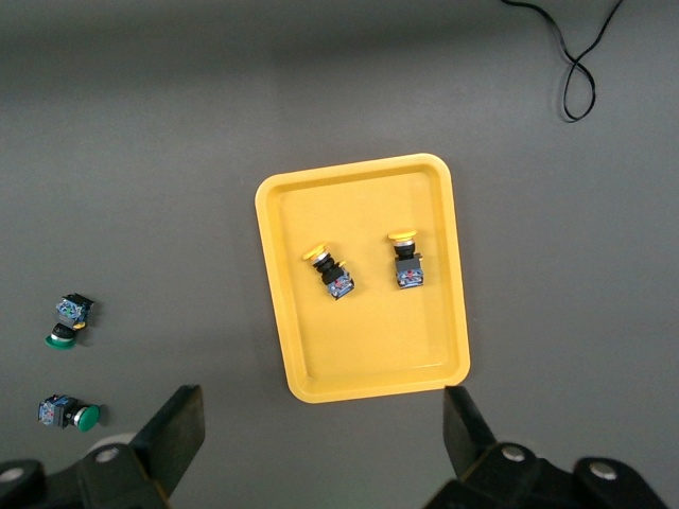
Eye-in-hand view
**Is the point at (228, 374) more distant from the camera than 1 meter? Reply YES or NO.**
NO

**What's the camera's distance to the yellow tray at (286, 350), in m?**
The yellow tray at (286, 350) sits about 0.600 meters away.

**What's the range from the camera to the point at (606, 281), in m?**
Somewhere near 0.585 meters.

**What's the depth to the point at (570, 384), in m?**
I'd say 0.613 meters.

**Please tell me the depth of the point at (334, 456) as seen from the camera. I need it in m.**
Roughly 0.652 meters.

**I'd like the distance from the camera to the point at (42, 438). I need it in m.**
The camera is 0.672 meters from the point at (42, 438).

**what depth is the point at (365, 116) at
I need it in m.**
Roughly 0.566 meters from the viewpoint.

